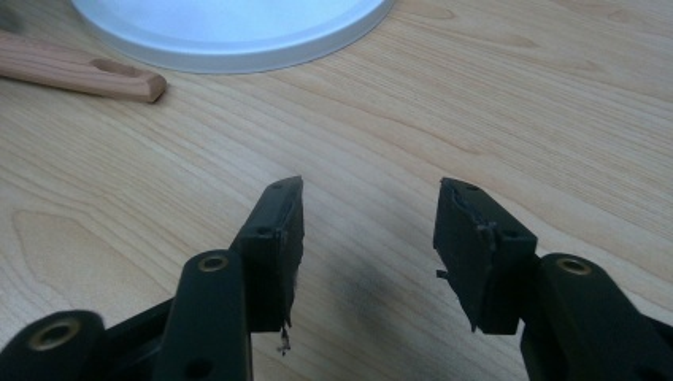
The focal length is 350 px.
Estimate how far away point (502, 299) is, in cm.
7.4
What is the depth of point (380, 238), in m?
0.137
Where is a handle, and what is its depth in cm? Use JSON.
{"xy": [40, 62], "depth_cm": 15.5}
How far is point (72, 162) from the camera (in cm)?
15.0
